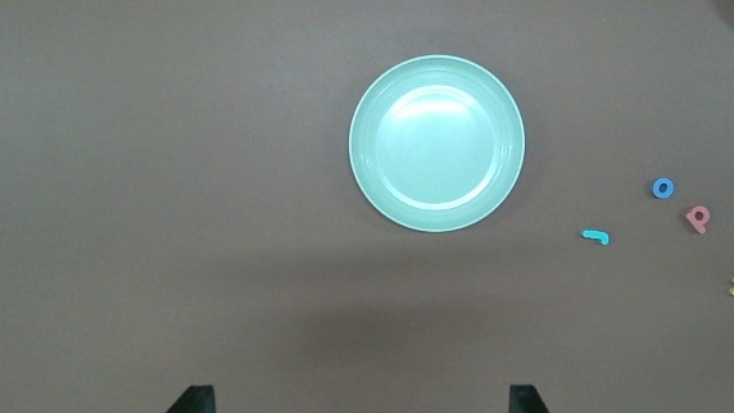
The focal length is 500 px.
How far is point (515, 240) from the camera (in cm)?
59.8
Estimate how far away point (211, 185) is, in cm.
58.2
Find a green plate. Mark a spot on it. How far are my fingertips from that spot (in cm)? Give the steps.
Where the fingertips would meet: pixel (364, 396), depth ≈ 16.4 cm
Green plate: pixel (438, 135), depth ≈ 57.5 cm
Ahead = object depth - fingertip depth = 57.5 - 16.4 = 41.1 cm
Right of the fingertips ≈ 6.0 cm
Down from the fingertips ≈ -14.7 cm
Total distance = √(ahead² + right² + down²) = √(41.1² + 6.0² + (-14.7)²) = 44.1 cm
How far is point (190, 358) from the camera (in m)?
0.61
